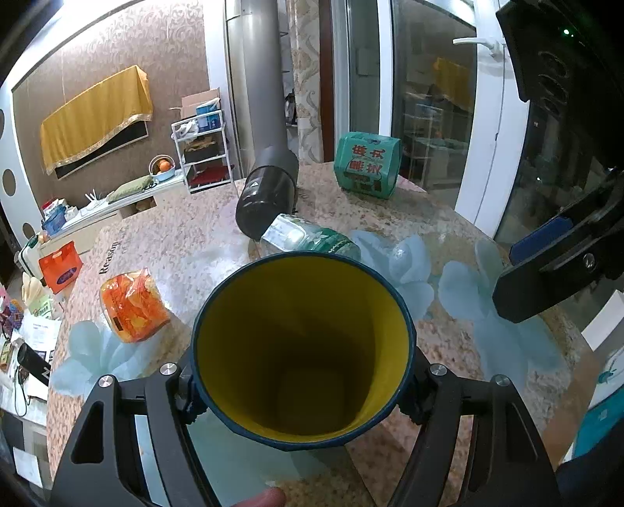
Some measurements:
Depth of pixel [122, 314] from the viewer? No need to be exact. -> 6 inches
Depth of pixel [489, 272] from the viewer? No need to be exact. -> 9 inches
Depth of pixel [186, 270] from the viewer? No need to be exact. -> 11 inches
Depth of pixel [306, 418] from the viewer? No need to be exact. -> 5 inches
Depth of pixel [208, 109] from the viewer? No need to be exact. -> 47 inches
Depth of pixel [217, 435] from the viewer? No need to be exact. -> 5 inches
